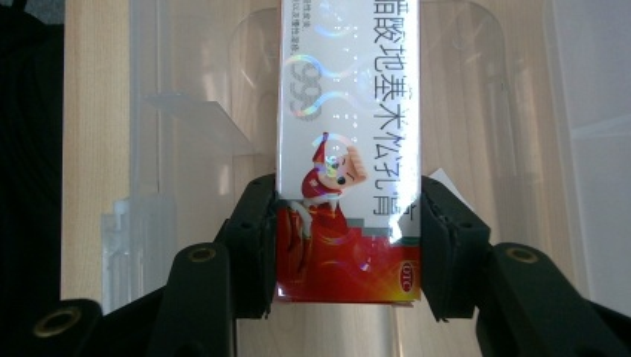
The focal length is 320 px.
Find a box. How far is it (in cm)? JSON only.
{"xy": [348, 118], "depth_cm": 9.0}
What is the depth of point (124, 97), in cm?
19.8
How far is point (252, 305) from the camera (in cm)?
7.5
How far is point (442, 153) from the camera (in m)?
0.198
